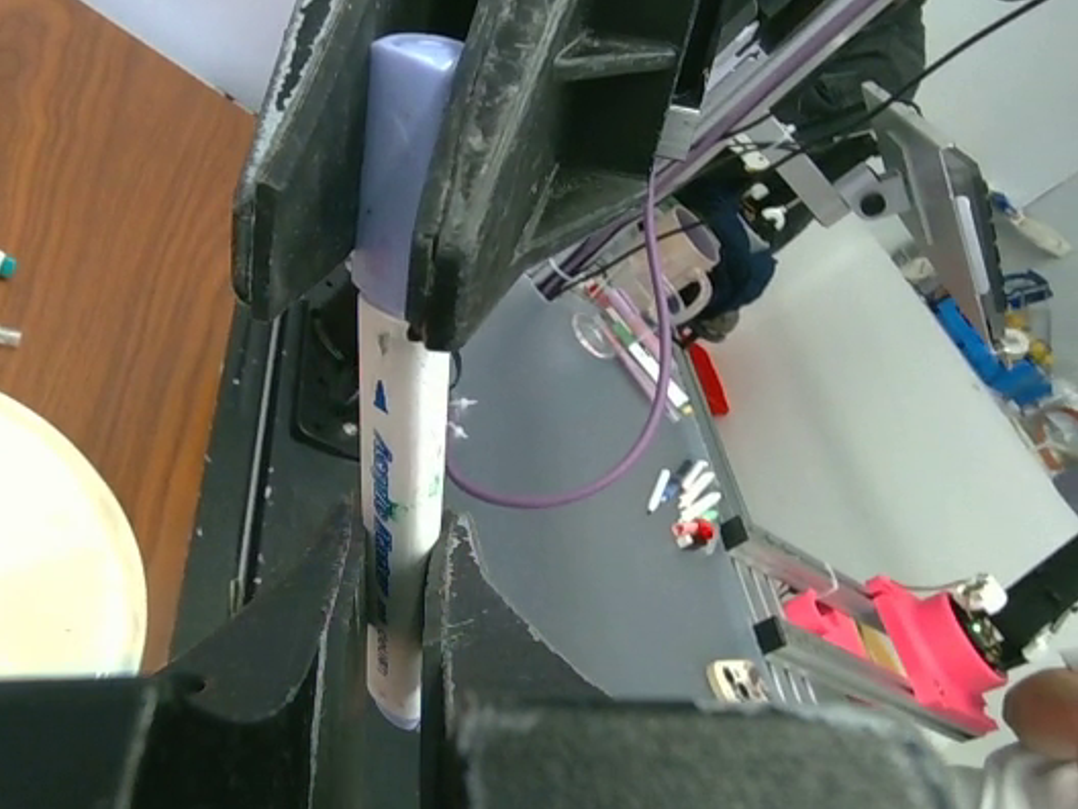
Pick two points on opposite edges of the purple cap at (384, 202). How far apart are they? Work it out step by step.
Real size ≈ 3.2 cm
Endpoints: (365, 296), (419, 34)
Apparent size = √((419 - 365)² + (296 - 34)²) = 268 px
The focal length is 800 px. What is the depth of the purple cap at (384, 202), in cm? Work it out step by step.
Distance = focal length × real size / apparent size = 800 × 3.2 / 268 = 9.6 cm
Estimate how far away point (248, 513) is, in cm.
43.8
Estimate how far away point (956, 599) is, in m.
0.88
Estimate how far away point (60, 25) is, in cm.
57.8
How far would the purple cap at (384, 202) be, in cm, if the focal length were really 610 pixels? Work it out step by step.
Distance = focal length × real size / apparent size = 610 × 3.2 / 268 = 7.3 cm
